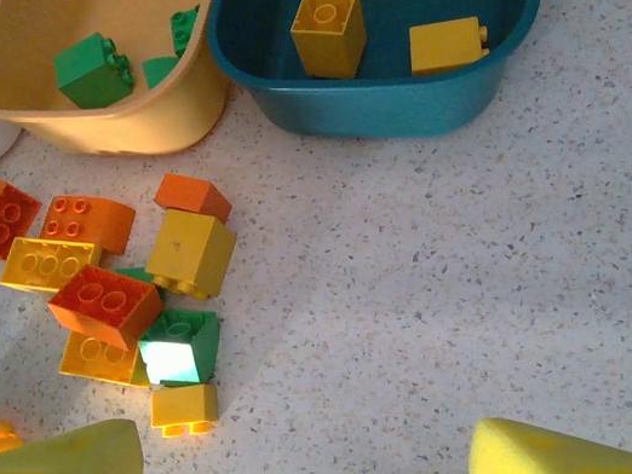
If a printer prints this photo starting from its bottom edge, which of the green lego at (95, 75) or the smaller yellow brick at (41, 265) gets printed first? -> the smaller yellow brick
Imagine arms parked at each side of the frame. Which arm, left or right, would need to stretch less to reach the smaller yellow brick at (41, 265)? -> left
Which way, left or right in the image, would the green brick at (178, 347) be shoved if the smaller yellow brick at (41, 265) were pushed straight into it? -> right
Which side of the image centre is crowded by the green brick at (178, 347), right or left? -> left
